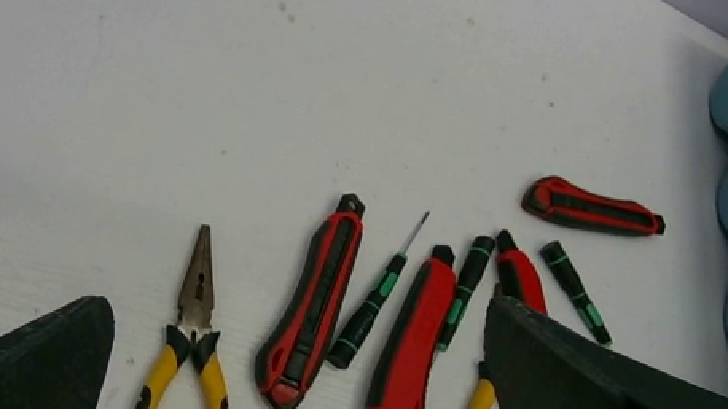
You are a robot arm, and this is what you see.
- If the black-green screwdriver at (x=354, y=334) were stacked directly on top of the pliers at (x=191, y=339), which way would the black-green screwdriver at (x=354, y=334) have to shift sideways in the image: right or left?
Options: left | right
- left
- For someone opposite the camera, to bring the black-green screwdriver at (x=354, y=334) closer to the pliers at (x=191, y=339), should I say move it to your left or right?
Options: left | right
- right
